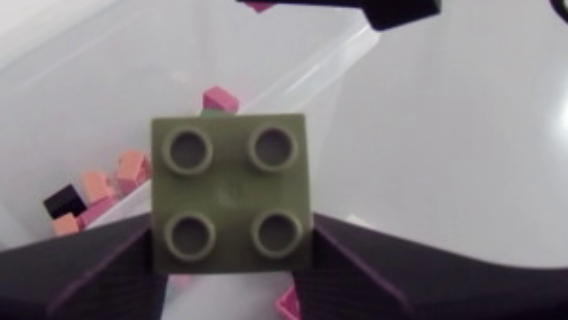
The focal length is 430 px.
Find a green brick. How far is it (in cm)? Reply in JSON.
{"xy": [232, 192], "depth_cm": 7.8}
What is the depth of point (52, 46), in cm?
30.2
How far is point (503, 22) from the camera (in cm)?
52.3
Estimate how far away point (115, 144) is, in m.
0.389
